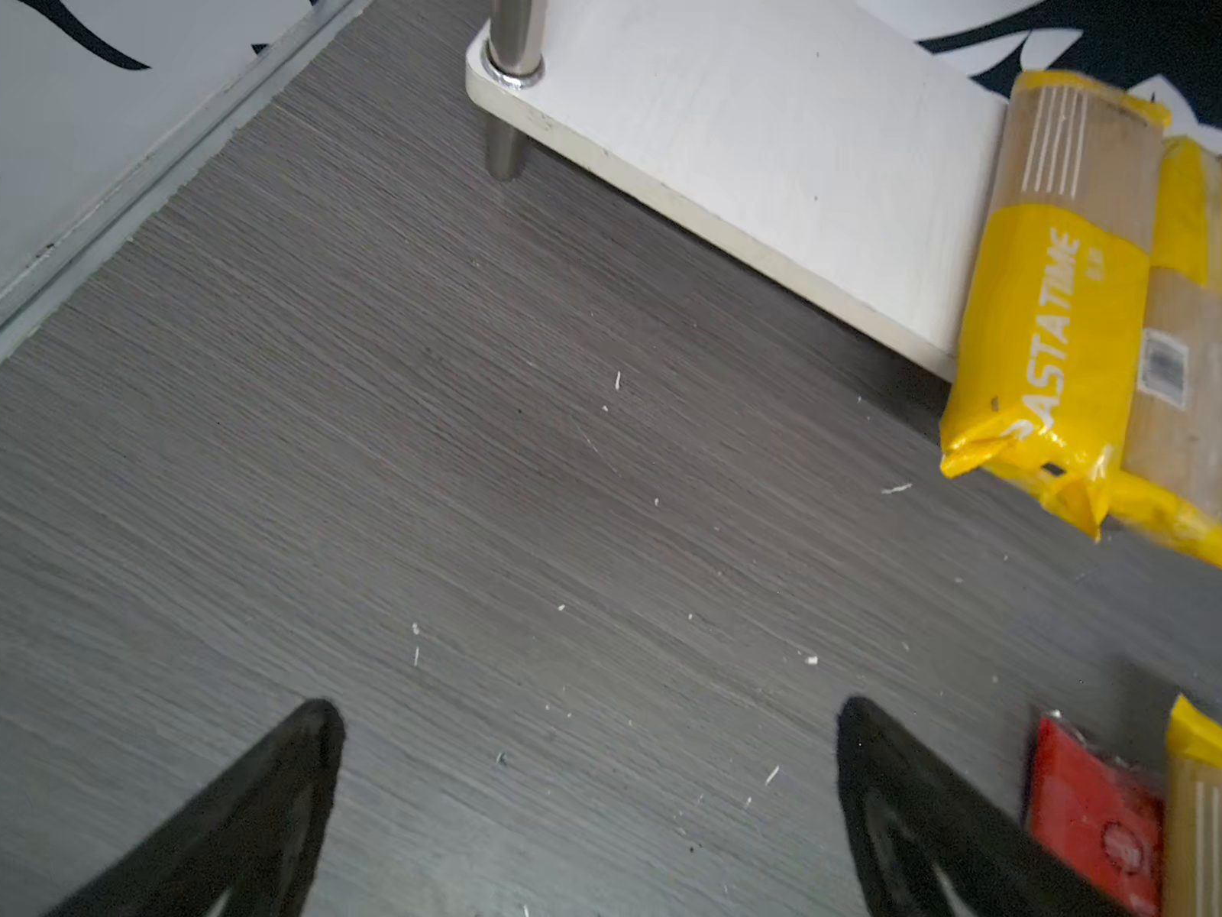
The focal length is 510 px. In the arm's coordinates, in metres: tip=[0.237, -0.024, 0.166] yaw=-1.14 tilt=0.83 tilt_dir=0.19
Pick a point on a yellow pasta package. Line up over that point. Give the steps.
Yellow pasta package: pixel (1033, 422)
Spot straight below the gripper: (492, 670)
Offset right in the image ≈ 0.225 m
Offset up in the image ≈ 0.098 m
Image right, in the arm's axes = (cos(yaw), sin(yaw)) = (cos(-1.14), sin(-1.14)) = (0.418, -0.909)
Image up, in the arm's axes = (-sin(yaw), cos(yaw)) = (0.909, 0.418)
Move = offset right × image right + offset up × image up = 0.225 × (0.418, -0.909) + 0.098 × (0.909, 0.418) = (0.183, -0.164) m
Target = tip + move = (0.237, -0.024) + (0.183, -0.164) = (0.420, -0.188) m
Distance to move = √(0.183² + (-0.164)²) = 0.246 m
Lined up before moving (within 0.02 m)? 0.246 ≥ 0.02, so no
